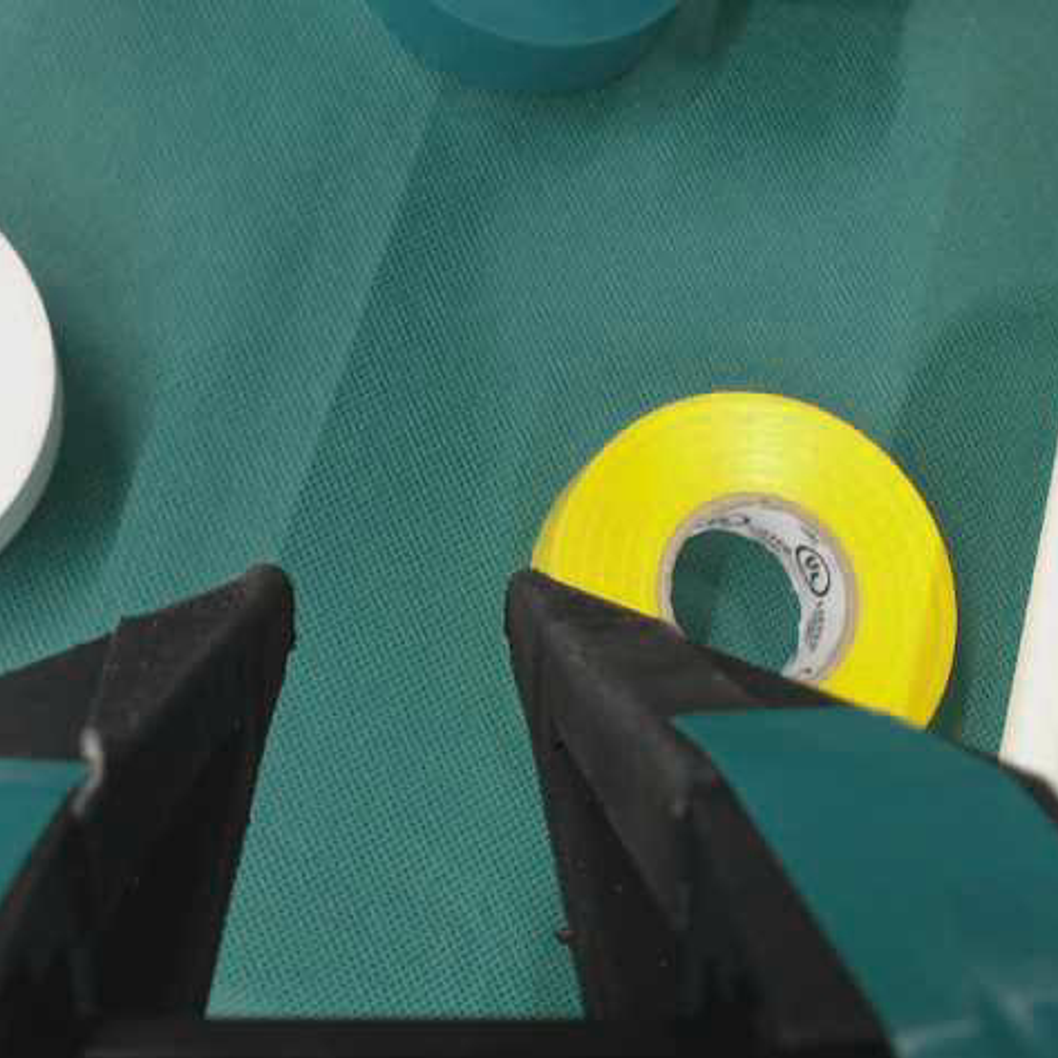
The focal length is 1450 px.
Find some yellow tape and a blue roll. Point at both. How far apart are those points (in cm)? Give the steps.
Yellow tape: at (761, 468), depth ≈ 25.7 cm
Blue roll: at (522, 45), depth ≈ 26.7 cm
Offset in the image plane ≈ 8.9 cm
Depth offset = 26.7 - 25.7 = 1.0 cm
Distance = √(offset in the image plane² + depth offset²) = √(8.9² + 1.0²) = 9.0 cm
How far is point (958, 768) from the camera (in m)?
0.092
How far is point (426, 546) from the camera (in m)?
0.262
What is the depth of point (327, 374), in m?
0.265
